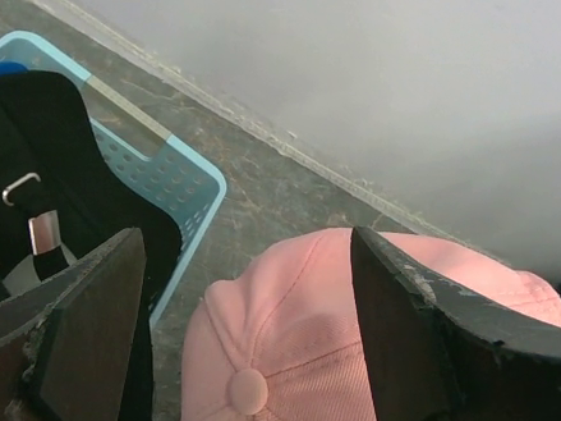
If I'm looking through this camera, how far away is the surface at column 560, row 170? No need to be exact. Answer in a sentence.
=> From where the picture was taken, the surface at column 560, row 170 is about 596 mm away.
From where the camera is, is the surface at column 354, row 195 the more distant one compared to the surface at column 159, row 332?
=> Yes.
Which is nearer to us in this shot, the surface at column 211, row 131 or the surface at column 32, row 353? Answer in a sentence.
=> Out of the surface at column 211, row 131 and the surface at column 32, row 353, closest to the camera is the surface at column 32, row 353.
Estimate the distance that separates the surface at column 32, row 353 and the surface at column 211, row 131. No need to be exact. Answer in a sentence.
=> The estimated distance from the surface at column 211, row 131 to the surface at column 32, row 353 is 497 mm.
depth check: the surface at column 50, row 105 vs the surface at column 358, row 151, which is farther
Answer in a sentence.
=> Between the surface at column 50, row 105 and the surface at column 358, row 151, the more distant from the lens is the surface at column 358, row 151.
